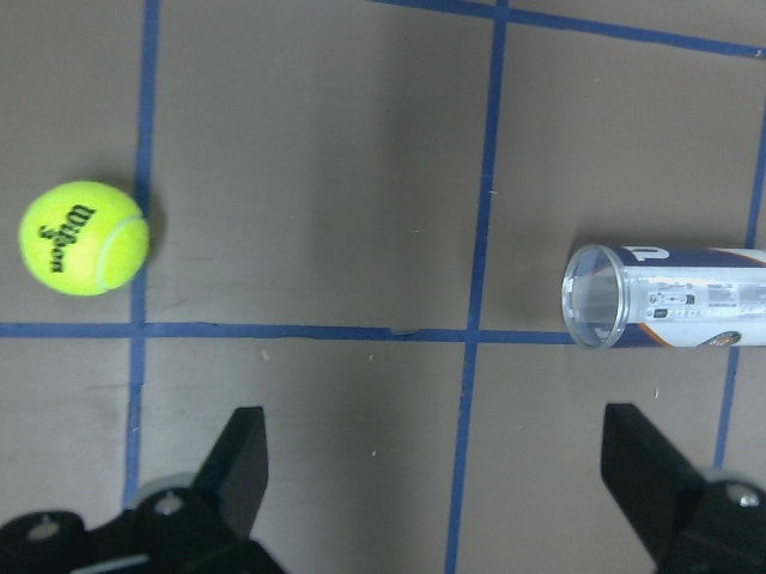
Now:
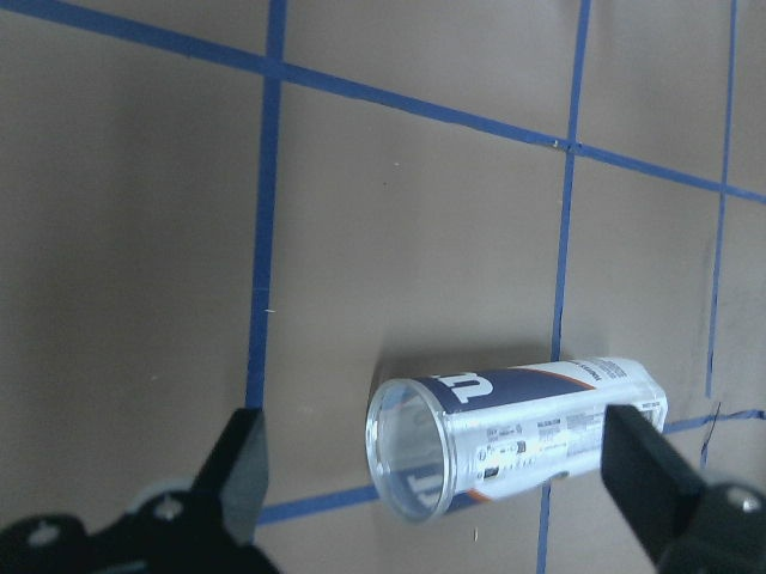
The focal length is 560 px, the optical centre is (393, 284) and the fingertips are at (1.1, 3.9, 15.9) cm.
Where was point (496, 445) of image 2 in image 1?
[666, 294]
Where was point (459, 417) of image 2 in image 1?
[634, 269]
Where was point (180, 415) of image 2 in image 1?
[429, 258]
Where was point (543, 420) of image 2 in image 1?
[715, 283]
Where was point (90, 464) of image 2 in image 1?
[373, 284]
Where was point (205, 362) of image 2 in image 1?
[447, 224]
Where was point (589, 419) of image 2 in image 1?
[763, 290]
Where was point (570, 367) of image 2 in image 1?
[757, 253]
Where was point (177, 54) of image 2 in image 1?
[429, 10]
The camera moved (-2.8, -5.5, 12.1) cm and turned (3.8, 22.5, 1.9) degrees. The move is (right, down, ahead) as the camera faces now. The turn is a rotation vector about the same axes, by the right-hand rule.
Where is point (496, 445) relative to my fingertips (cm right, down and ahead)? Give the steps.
Match in image 1: (666, 294)
Lens distortion: small
Without the rotation = (666, 294) rotated by (-3.8, -22.5, -1.9) degrees = (428, 324)
Parallax in y = 324 - 445 = -121 px
Pixels from centre = 324 - 284 = 40 px
Depth = (focal length · move down - pixels from centre · move ahead) / parallax = (560 · (-5.5) - 40 · 12.1) / (-121) = (-3080 - 484) / (-121) = -3564 / (-121) = 29.5 cm
Right of the camera = (x - centre x) · depth / focal length = (496 - 393) · 29.5 / 560 = 5.4 cm
Down from the camera = (y - centre y) · depth / focal length = (445 - 284) · 29.5 / 560 = 8.5 cm
Offset = (right, down, depth) - fingertips = (5.4, 8.5, 29.5) - (1.1, 3.9, 15.9) = (4.3, 4.6, 13.6) cm
Would closing now pinch that exact spot? no
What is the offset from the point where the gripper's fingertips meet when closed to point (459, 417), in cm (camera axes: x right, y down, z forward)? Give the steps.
Match in image 1: (634, 269)
Lens distortion: small
Without the rotation = (634, 269) rotated by (-3.8, -22.5, -1.9) degrees = (401, 302)
Parallax in y = 302 - 417 = -115 px
Pixels from centre = 302 - 284 = 18 px
Depth = (focal length · move down - pixels from centre · move ahead) / parallax = (560 · (-5.5) - 18 · 12.1) / (-115) = (-3080 - 217.8) / (-115) = -3297.8 / (-115) = 28.7 cm
Right of the camera = (x - centre x) · depth / focal length = (459 - 393) · 28.7 / 560 = 3.4 cm
Down from the camera = (y - centre y) · depth / focal length = (417 - 284) · 28.7 / 560 = 6.8 cm
Offset = (right, down, depth) - fingertips = (3.4, 6.8, 28.7) - (1.1, 3.9, 15.9) = (2.3, 2.9, 12.8) cm
Would closing now pinch that exact spot? no
